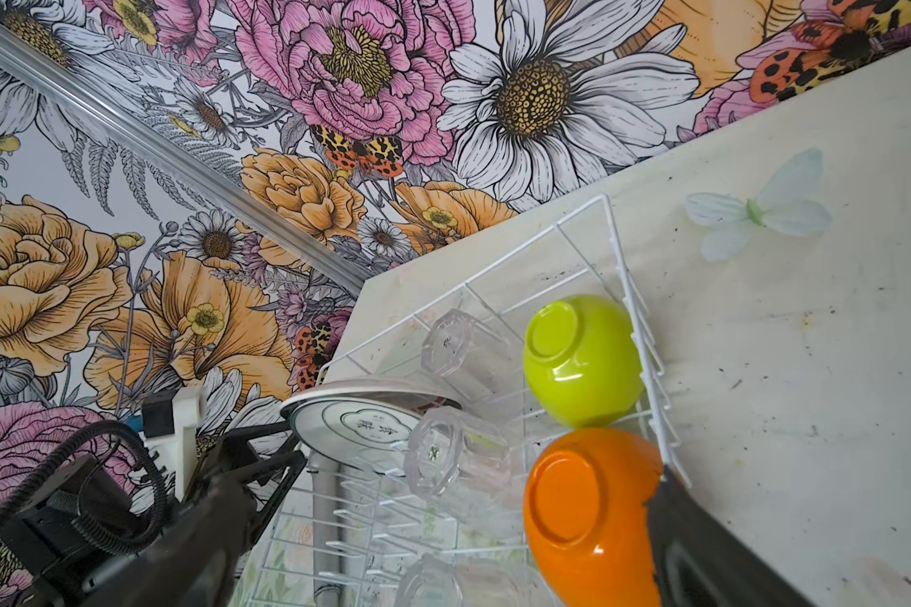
The approach-axis offset between the TCP and the orange bowl at (593,482) is 112 millimeters.
The approach-axis offset between the TCP and the lime-green bowl at (581,359) is 191 millimeters.
Taken left-right from the claw, the orange bowl at (593,482) is located 95 millimeters right.
Relative to the gripper, the lime-green bowl at (581,359) is on the right.
